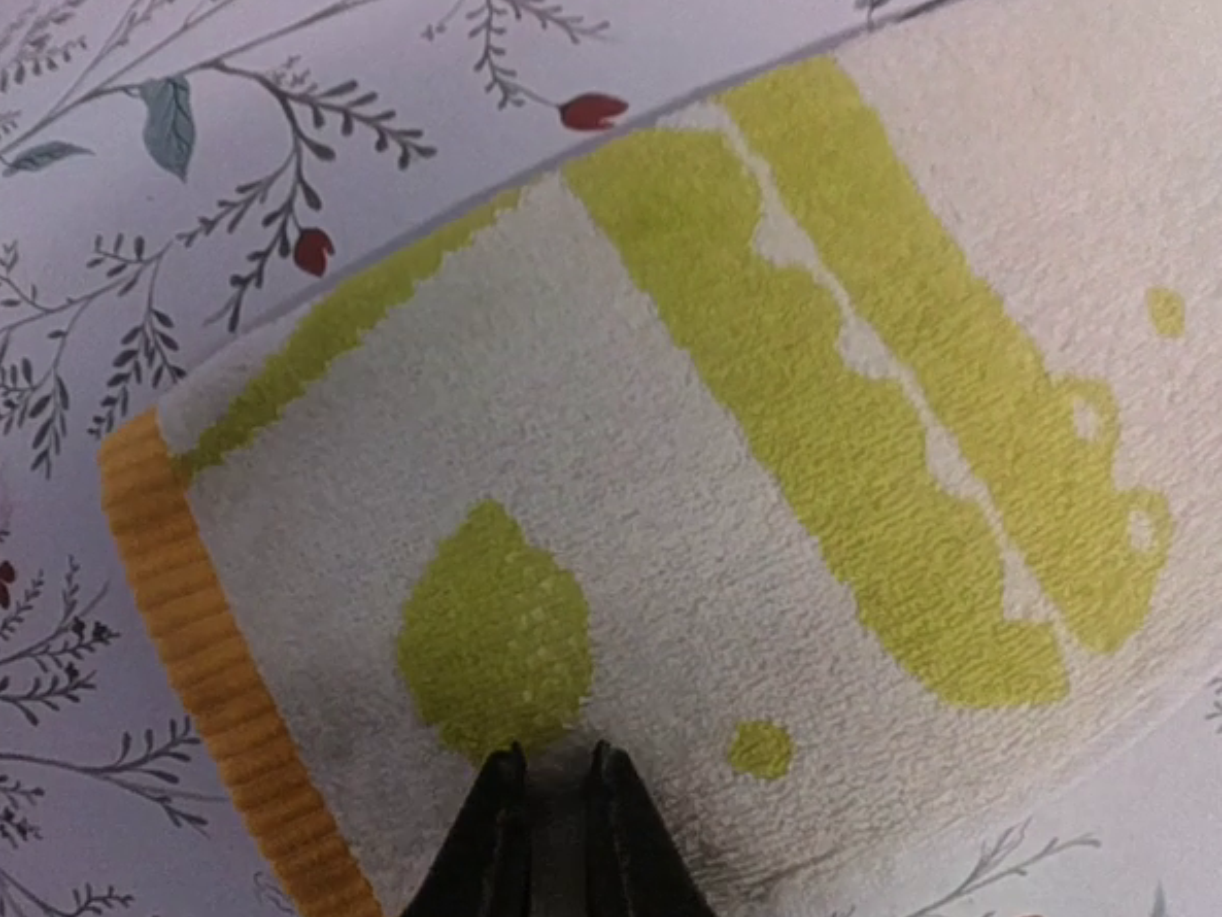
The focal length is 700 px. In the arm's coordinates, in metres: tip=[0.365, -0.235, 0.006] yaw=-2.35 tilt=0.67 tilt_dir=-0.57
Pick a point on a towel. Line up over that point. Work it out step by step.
Towel: pixel (771, 454)
Where the gripper would land: (558, 776)
Offset right in the picture ≈ 0.031 m
Offset up in the picture ≈ 0.047 m
Picture right, in the arm's axes = (cos(yaw), sin(yaw)) = (cos(-2.35), sin(-2.35)) = (-0.703, -0.711)
Picture up, in the arm's axes = (-sin(yaw), cos(yaw)) = (0.711, -0.703)
Move = offset right * picture right + offset up * picture up = 0.031 * (-0.703, -0.711) + 0.047 * (0.711, -0.703) = (0.012, -0.055) m
Target = tip + move = (0.365, -0.235) + (0.012, -0.055) = (0.377, -0.290) m
Length of the move = sqrt(0.012^2 + (-0.055)^2) = 0.056 m
Lined up already (within 0.02 m)? 0.056 >= 0.02, so no
